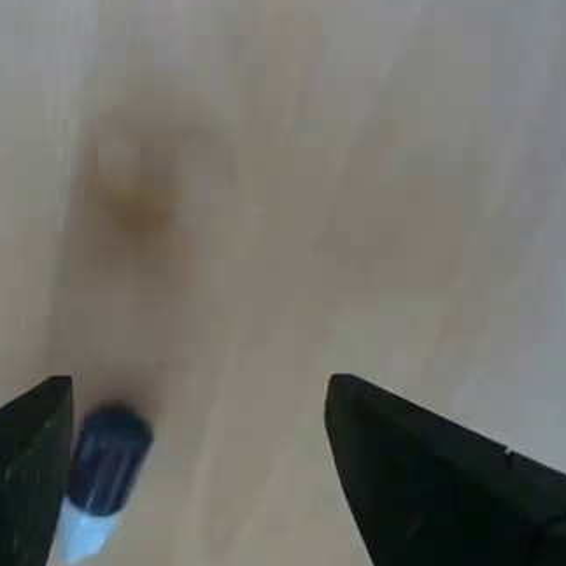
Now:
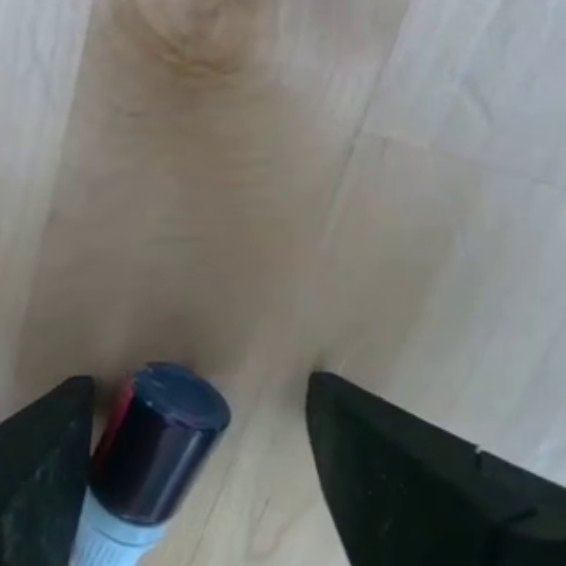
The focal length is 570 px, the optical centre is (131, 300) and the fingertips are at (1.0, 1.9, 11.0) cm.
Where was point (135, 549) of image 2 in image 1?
[99, 532]
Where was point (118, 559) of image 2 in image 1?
[89, 540]
